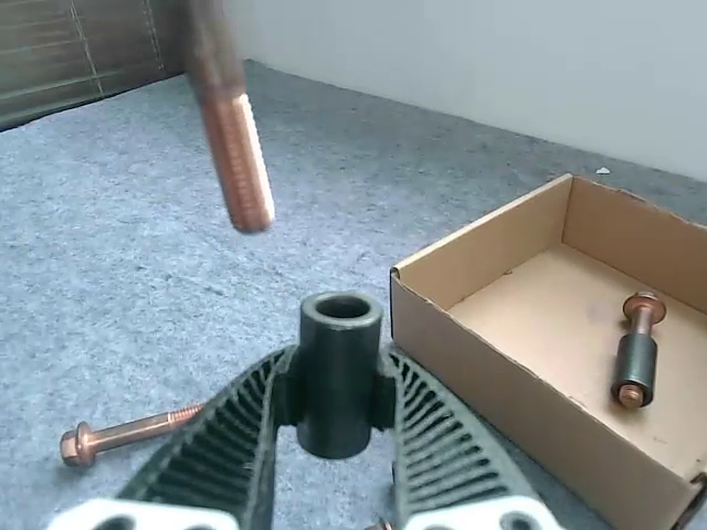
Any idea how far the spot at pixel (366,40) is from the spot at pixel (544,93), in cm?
~21.5cm.
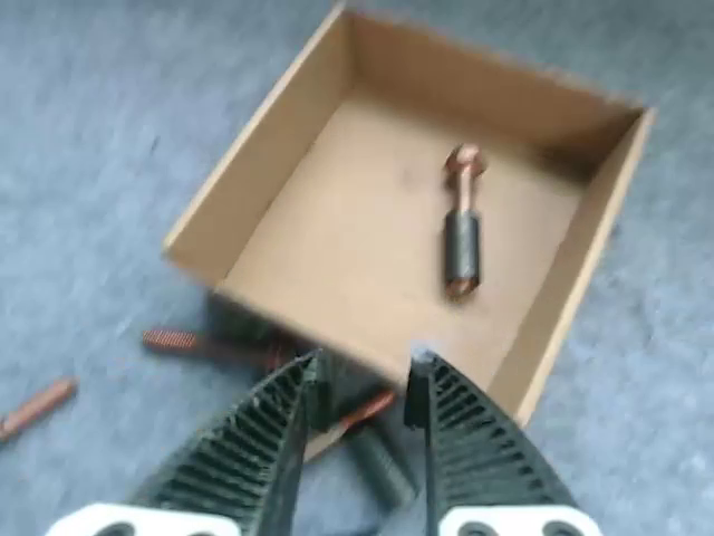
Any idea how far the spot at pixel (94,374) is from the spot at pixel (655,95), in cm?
~32.5cm.
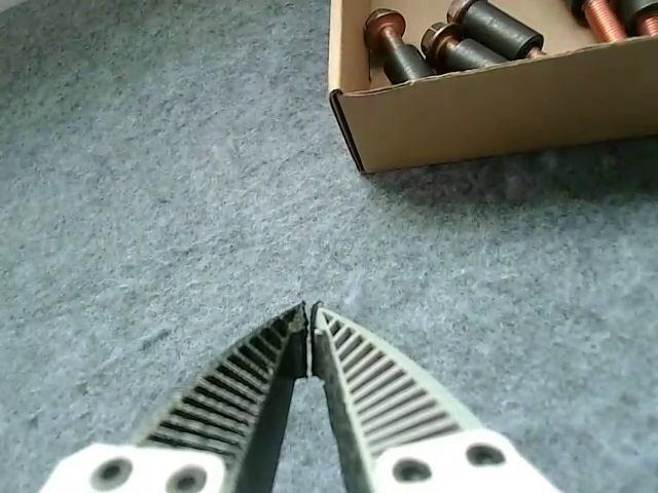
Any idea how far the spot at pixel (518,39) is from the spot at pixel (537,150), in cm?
~4.6cm.
